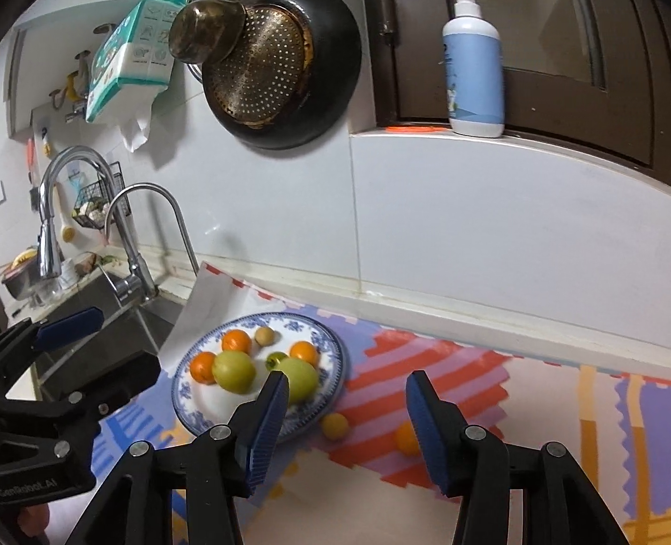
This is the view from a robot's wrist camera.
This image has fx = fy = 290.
Prompt: Is the point at (141, 180) located more distant from the camera compared to the point at (502, 358)?
A: No
B: Yes
Response: B

Prompt: Between the point at (227, 429) and the point at (390, 90), how much farther out is the latter?
A: 5.1 cm
B: 2.4 cm
C: 22.8 cm
D: 10.8 cm
Response: C

Prompt: What's the distance to the point at (385, 395) from the camera position?
A: 17.0 cm
B: 47.0 cm
C: 28.3 cm
D: 10.3 cm
Response: C

Prompt: What's the z-distance of the point at (205, 399) from the camera?
A: 133.7 cm
B: 29.2 cm
C: 62.5 cm
Response: B

Prompt: What's the distance to the point at (354, 63) from the camera position?
A: 23.6 cm
B: 98.2 cm
C: 11.5 cm
D: 48.1 cm
Response: A

